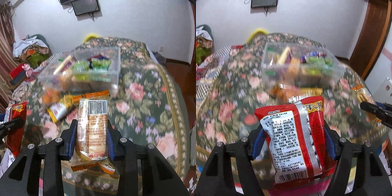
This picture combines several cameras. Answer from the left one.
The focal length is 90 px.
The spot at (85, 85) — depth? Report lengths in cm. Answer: 25.9 cm
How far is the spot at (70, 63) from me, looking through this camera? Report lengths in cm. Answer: 30.3 cm
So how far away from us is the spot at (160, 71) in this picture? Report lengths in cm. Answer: 25.7 cm
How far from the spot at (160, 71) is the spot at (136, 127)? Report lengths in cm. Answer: 21.9 cm
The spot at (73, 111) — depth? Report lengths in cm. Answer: 22.7 cm
